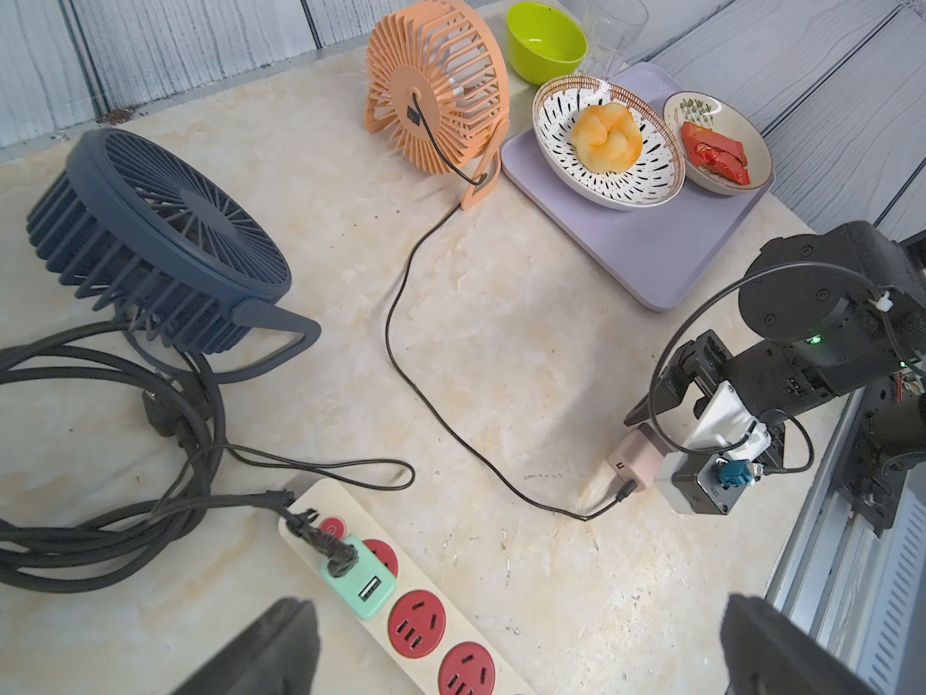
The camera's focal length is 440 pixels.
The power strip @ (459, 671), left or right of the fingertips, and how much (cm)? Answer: 2.9 centimeters left.
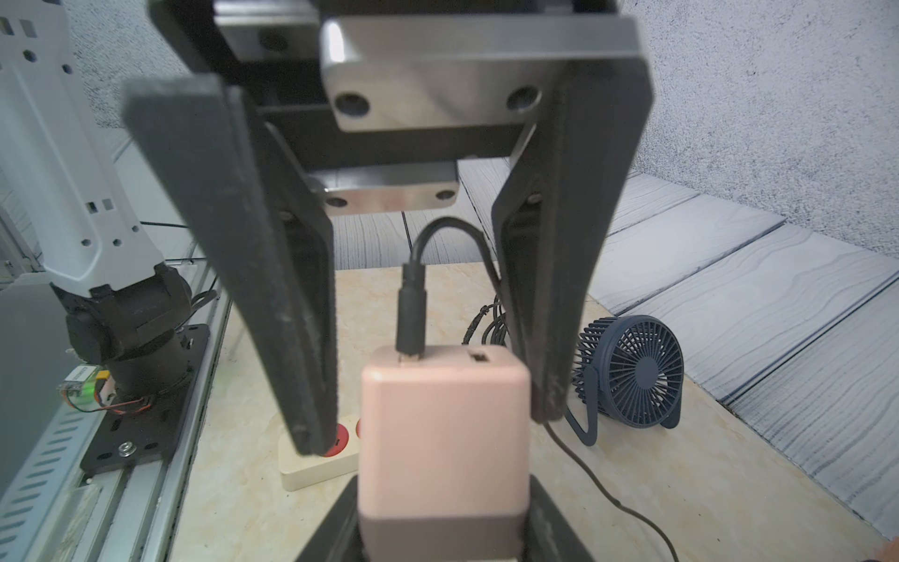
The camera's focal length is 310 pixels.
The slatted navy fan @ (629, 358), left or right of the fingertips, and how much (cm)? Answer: 21.0 centimeters right.
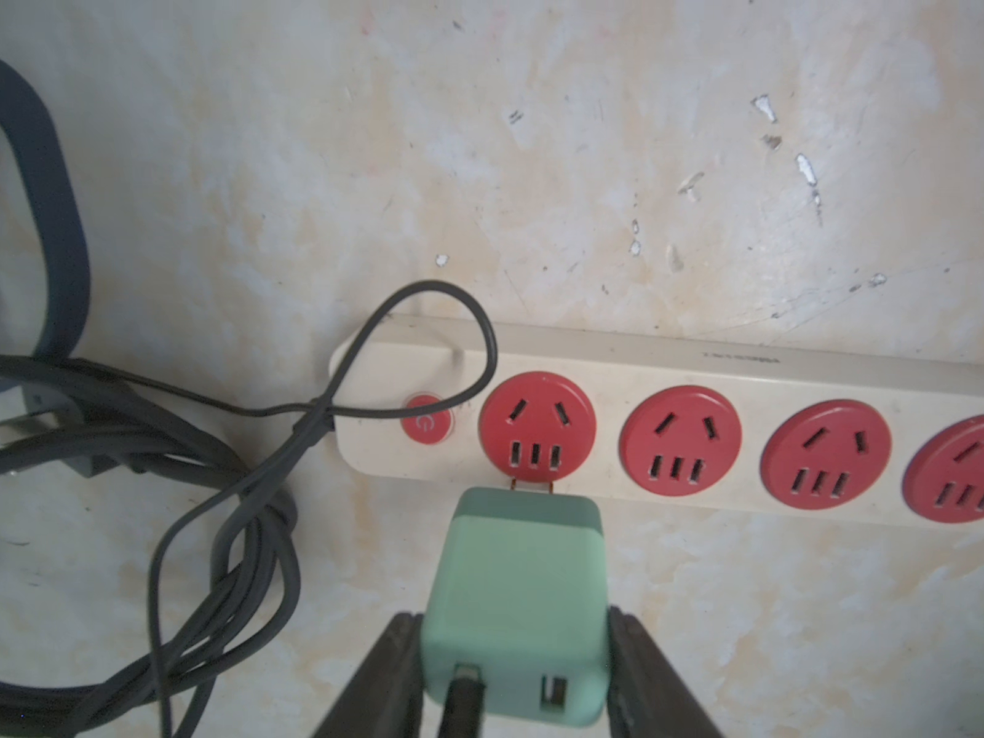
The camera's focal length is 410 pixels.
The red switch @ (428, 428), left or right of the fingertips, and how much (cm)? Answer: 2.3 centimeters left.
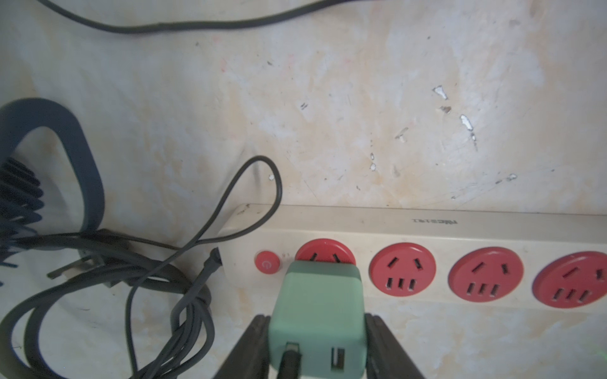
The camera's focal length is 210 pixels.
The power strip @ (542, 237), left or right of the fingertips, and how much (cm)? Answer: 12.3 centimeters right.
